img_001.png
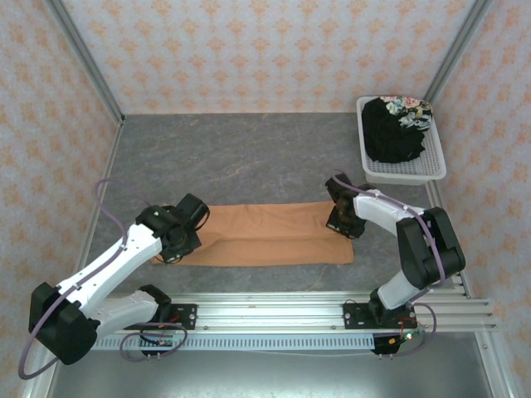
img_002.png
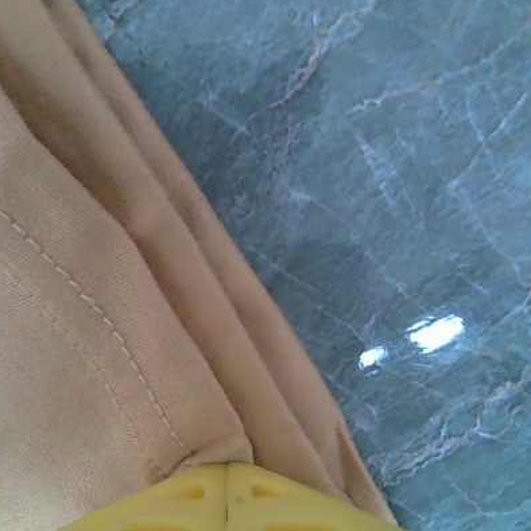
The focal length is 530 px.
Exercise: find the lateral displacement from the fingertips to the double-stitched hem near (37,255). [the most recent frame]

left 28 mm

